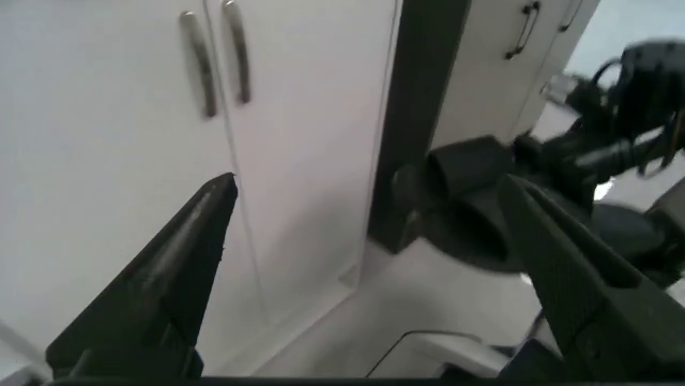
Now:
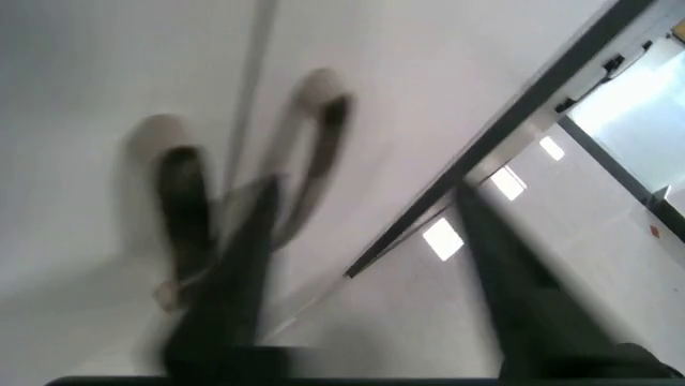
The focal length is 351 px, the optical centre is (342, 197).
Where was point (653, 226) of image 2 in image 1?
out of view
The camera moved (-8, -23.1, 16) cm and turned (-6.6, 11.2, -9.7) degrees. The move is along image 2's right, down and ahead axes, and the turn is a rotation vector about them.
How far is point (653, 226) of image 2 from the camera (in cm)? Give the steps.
In image 1: out of view, so can't triangulate
Depth by eye ≈ 170.9 cm
